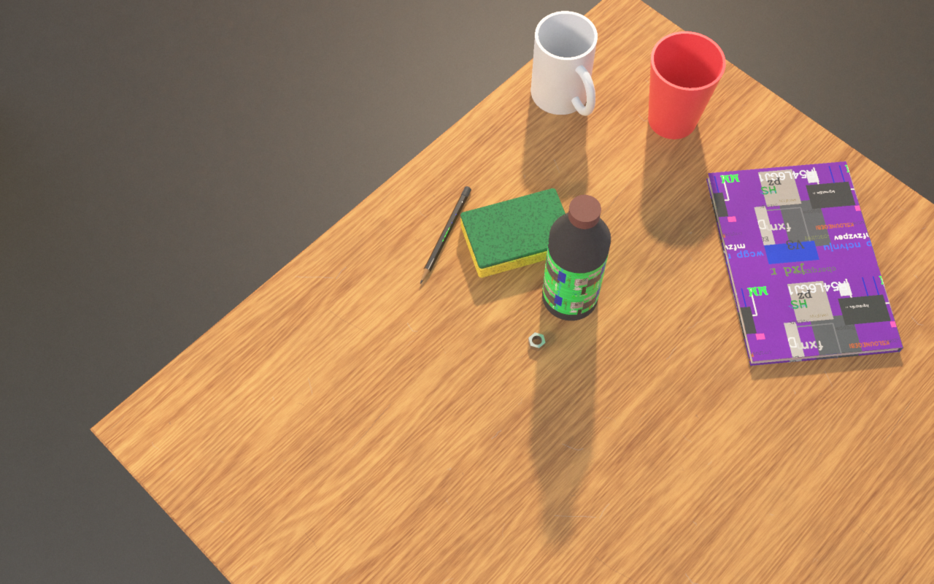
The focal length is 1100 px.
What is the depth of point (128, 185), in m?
2.01
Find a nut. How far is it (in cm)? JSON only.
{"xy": [536, 346], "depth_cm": 115.5}
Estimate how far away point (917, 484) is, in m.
1.09
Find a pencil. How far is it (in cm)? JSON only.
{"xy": [446, 232], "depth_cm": 121.9}
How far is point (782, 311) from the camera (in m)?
1.17
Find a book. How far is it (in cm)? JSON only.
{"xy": [801, 264], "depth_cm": 119.4}
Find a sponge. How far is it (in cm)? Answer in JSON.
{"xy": [511, 231], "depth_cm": 119.7}
